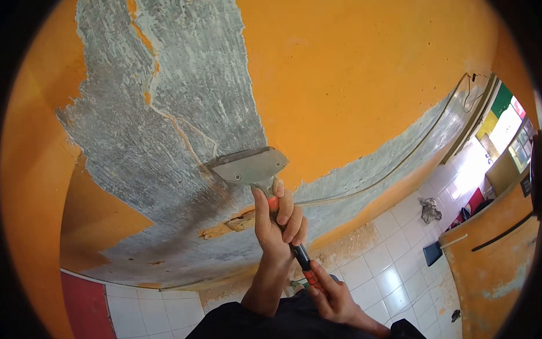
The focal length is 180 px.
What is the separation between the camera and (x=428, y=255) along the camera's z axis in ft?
5.109

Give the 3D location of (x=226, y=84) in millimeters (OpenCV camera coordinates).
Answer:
(-45, -85, 161)

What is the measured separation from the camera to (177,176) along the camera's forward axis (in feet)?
0.753

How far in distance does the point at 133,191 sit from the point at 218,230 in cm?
27.0

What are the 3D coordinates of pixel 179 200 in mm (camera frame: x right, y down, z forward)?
(-157, 52, 274)

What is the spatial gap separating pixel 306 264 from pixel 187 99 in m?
0.275

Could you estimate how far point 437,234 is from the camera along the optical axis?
1715mm

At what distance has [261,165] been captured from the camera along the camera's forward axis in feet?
0.809

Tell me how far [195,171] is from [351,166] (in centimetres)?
37.9

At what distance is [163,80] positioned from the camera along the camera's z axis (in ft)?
0.415

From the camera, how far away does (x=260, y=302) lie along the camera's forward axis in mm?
276

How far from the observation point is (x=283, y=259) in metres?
0.252

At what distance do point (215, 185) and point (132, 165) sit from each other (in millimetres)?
138

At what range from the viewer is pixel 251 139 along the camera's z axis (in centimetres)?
23.7

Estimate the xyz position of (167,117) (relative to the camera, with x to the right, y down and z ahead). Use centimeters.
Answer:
(-10.7, -5.5, 15.8)

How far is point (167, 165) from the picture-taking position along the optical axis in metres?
0.206
